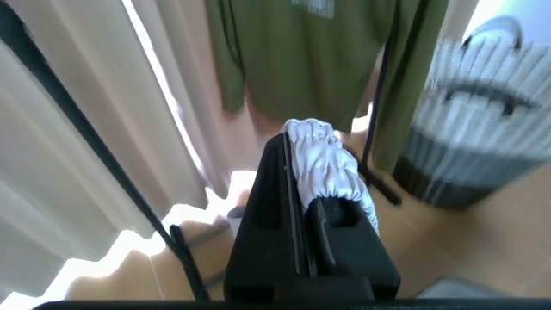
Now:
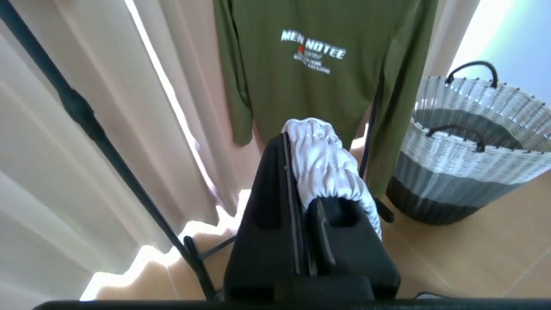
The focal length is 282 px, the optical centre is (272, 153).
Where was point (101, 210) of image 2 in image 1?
[70, 186]
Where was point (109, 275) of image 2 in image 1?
[84, 262]
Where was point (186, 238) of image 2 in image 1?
[172, 227]
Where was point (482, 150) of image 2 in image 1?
[508, 116]
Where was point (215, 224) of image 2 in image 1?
[204, 207]
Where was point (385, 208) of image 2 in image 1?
[391, 193]
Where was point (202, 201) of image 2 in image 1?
[189, 182]
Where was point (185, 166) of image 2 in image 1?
[168, 138]
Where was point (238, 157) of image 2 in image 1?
[228, 129]
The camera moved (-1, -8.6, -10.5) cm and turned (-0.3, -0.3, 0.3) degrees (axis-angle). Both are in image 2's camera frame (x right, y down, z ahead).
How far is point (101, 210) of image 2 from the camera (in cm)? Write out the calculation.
In image 1: (70, 186)
Lens distortion: small
With the camera's turn undone = (70, 186) rotated by (0.3, 0.3, -0.3) degrees = (73, 185)
Shift in x = 73 − 101 = -28 px
Pixels from centre = 73 − 272 = -199 px
Depth = (focal length × move right − pixels from centre × move ahead) / shift = (282 × (-1) − (-199) × (-10.5)) / (-28) = (-282 − 2089.5) / (-28) = -2371.5 / (-28) = 84.7 cm
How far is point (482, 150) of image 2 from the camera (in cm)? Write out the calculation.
In image 1: (508, 116)
Lens distortion: small
With the camera's turn undone = (508, 116) rotated by (0.3, 0.3, -0.3) degrees = (510, 113)
Shift in y = 113 − 150 = -37 px
Pixels from centre = 113 − 153 = -40 px
Depth = (focal length × move down − pixels from centre × move ahead) / shift = (282 × (-8.6) − (-40) × (-10.5)) / (-37) = (-2425.2 − 420) / (-37) = -2845.2 / (-37) = 76.9 cm
